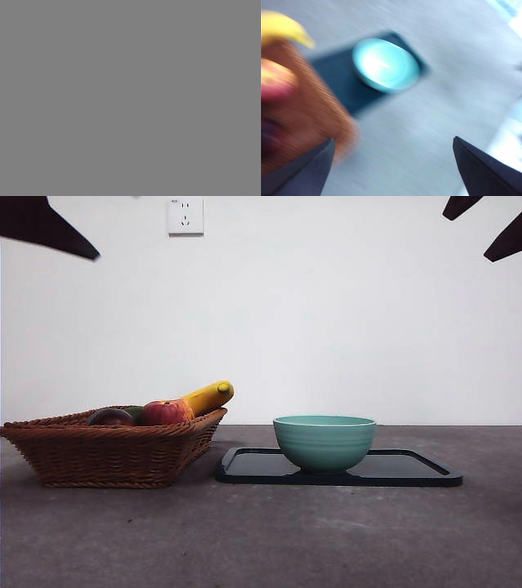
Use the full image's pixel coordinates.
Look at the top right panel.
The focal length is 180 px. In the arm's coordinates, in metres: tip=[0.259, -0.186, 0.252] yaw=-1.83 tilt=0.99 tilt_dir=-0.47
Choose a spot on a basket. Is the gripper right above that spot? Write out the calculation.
Basket: at (306, 118)
Going straight down, the gripper lands at: (352, 193)
Gap right in the picture ≈ -0.097 m
Gap up in the picture ≈ 0.111 m
Picture right, in the arm's axes = (cos(yaw), sin(yaw)) = (cos(-1.83), sin(-1.83)) = (-0.256, -0.967)
Picture up, in the arm's axes = (-sin(yaw), cos(yaw)) = (0.967, -0.256)
Move = gap right * picture right + gap up * picture up = -0.097 * (-0.256, -0.967) + 0.111 * (0.967, -0.256) = (0.132, 0.065) m
New position = tip + move = (0.259, -0.186) + (0.132, 0.065) = (0.391, -0.121) m
Length of the move = sqrt(0.132^2 + 0.065^2) = 0.147 m
Lined up (within 0.02 m)? 0.147 >= 0.02, so no
